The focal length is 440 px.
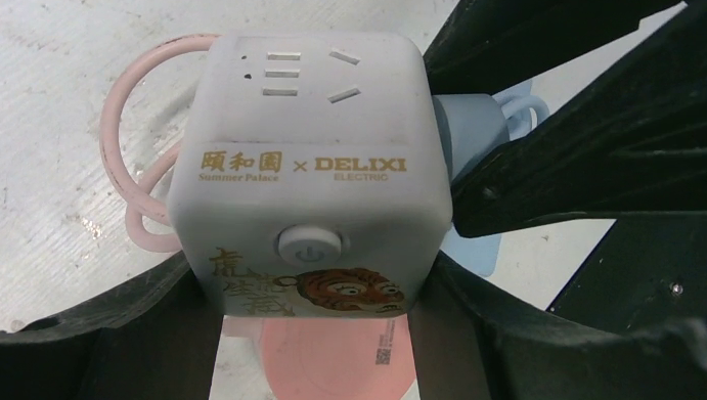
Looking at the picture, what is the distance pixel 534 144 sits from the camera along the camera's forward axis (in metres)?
0.091

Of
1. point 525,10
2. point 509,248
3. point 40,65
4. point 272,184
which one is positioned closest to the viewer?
point 272,184

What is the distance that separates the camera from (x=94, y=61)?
235mm

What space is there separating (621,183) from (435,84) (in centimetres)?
5.3

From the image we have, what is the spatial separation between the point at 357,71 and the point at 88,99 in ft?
0.660

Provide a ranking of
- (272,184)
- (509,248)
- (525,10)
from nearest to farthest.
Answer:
1. (272,184)
2. (525,10)
3. (509,248)

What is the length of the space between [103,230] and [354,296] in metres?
0.201

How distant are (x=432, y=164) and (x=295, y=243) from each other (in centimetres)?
3.1

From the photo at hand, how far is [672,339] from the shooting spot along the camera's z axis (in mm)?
37

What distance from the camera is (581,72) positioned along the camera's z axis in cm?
34.8

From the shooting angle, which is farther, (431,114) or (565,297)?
(565,297)

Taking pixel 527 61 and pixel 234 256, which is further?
pixel 527 61

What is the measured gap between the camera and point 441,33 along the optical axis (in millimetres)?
120

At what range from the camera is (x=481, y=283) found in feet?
0.321

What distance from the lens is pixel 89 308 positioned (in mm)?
79

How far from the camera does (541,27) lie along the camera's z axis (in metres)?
0.115

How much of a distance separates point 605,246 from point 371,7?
0.253 m

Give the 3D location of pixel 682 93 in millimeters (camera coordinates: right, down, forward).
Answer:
(51, -16, 69)

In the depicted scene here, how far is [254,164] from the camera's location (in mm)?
83

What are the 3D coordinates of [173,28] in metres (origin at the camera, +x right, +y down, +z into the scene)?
(-0.105, -0.100, 0.249)

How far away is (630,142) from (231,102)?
77 millimetres

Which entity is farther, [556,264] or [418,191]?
[556,264]

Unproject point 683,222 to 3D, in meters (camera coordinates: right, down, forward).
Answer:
(0.273, 0.018, 0.377)
